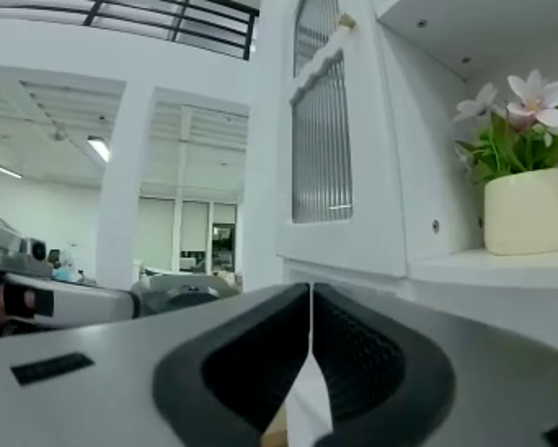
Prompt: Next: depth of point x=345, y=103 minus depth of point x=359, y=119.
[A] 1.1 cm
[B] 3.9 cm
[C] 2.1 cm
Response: B

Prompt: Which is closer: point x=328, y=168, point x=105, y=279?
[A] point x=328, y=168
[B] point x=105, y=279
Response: A

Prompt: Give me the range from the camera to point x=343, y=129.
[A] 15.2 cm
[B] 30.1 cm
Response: B

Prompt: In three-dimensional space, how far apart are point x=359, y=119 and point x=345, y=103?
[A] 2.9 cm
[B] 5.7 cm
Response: B

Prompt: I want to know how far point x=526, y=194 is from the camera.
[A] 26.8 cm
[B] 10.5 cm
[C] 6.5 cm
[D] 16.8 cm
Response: D

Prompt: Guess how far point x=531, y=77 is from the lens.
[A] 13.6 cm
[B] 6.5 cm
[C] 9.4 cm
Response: A

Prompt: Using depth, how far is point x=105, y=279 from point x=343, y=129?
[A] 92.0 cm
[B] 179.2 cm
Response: B

